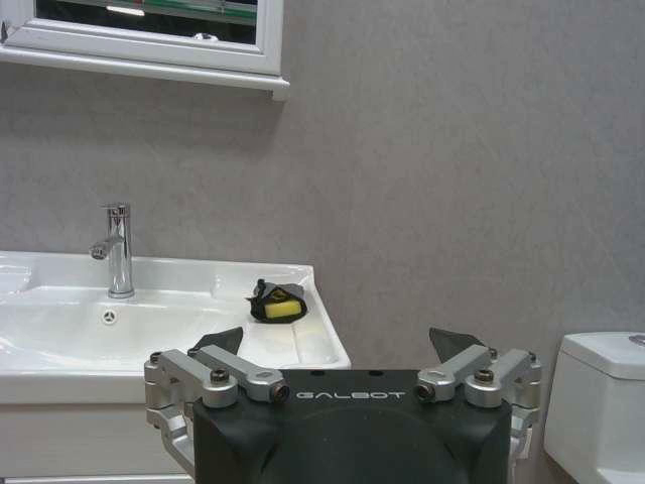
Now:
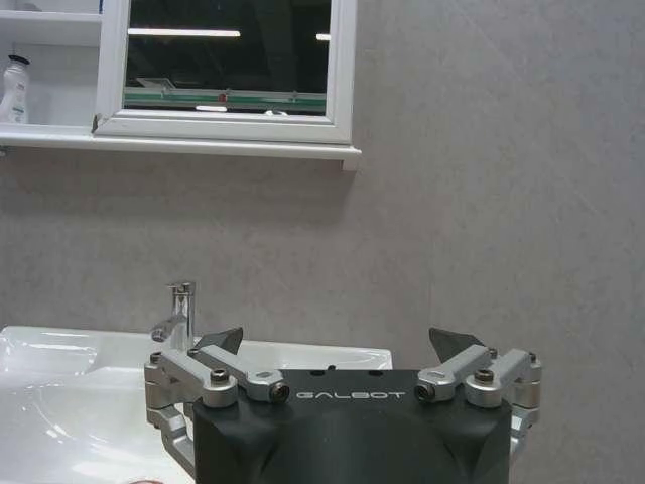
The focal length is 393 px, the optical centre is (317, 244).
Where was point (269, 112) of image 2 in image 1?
[199, 35]
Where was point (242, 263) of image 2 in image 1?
[175, 187]
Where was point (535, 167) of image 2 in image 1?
[444, 106]
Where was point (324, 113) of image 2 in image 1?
[254, 40]
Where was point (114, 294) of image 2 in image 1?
[44, 216]
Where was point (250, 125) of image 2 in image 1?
[179, 49]
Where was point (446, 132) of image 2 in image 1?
[370, 67]
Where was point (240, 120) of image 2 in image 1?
[168, 42]
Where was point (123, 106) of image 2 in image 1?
[35, 14]
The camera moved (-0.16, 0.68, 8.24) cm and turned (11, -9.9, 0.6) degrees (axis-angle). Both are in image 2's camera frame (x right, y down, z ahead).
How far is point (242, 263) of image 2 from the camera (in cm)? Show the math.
Match in image 1: (175, 187)
Lens distortion: small
Corrected for the turn = (175, 187) rotated by (-11, 9.9, -0.6) degrees = (249, 265)
Disparity in x = 249 - 242 = 7 px, too small to triangulate
Depth ~ 80.1 cm
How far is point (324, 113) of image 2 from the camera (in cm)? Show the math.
Match in image 1: (254, 40)
Lens distortion: small
Corrected for the turn = (254, 40) rotated by (-11, 9.9, -0.6) degrees = (323, 130)
Disparity in y = 130 - 113 = 17 px
Pixels from centre = 130 - 244 = -114 px
Depth = (focal length * move down - pixels from centre * move ahead) / disparity = (393 * 0.68 - (-114) * 8.24) / 17 = (267.24 - (-939.36)) / 17 = 1206.6 / 17 = 71.0 cm
